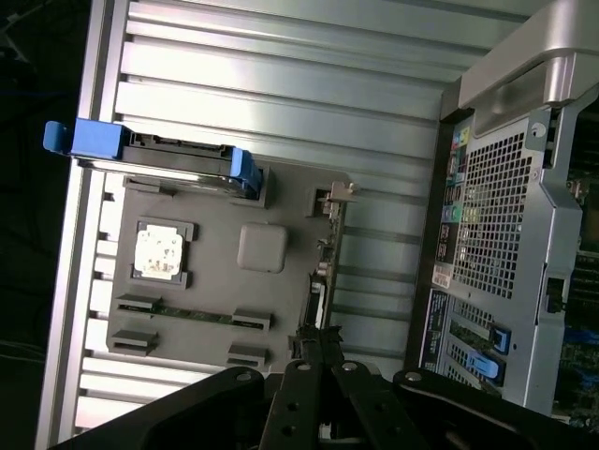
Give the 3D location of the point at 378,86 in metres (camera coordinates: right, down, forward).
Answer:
(0.081, -0.144, 0.369)

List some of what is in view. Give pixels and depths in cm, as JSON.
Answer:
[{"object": "grey tray", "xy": [210, 202], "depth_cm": 36.4}, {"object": "PC case", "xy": [505, 216], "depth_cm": 25.1}, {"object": "gpu", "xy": [323, 258], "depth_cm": 30.1}]

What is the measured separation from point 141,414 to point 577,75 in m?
0.264

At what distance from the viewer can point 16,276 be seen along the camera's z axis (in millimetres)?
1224

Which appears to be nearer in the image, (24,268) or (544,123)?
(544,123)

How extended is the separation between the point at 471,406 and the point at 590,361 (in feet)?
1.241

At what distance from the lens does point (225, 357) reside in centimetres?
36.6

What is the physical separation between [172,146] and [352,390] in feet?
0.571

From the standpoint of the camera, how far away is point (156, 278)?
0.353 metres

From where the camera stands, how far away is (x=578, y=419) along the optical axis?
361 millimetres

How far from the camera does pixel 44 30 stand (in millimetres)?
1213

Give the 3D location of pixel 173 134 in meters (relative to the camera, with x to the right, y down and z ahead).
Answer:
(-0.126, -0.096, 0.370)

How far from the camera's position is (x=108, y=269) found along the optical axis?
0.372m

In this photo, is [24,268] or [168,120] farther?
[24,268]

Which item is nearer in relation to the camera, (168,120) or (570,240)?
(570,240)

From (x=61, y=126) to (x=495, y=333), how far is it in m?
0.295

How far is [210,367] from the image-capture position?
37.5cm

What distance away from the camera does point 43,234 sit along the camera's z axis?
121.6 centimetres
